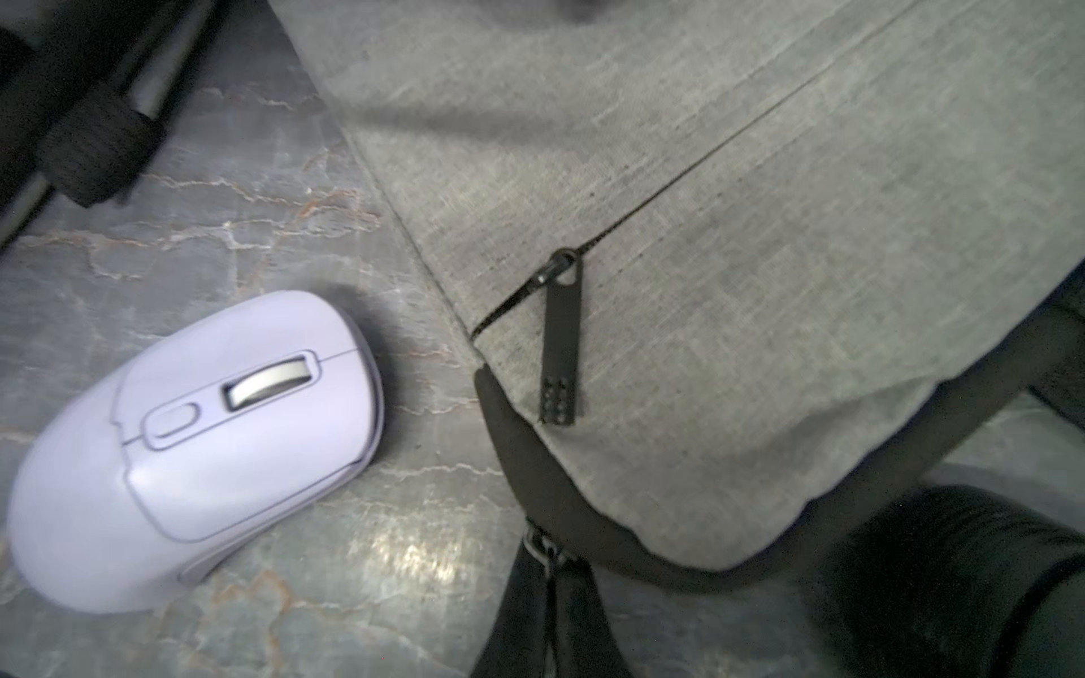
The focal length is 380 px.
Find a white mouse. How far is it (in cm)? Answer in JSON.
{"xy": [235, 422], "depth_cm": 9.3}
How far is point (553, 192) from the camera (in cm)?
10.3
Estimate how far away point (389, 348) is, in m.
0.126
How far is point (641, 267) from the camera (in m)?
0.098
